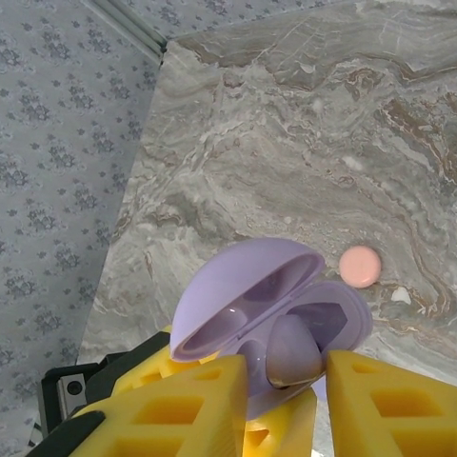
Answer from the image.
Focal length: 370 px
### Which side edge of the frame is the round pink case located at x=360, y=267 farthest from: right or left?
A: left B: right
A

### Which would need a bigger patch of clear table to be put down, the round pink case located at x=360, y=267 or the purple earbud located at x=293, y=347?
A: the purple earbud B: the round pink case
B

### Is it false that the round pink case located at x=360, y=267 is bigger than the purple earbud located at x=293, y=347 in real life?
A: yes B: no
B

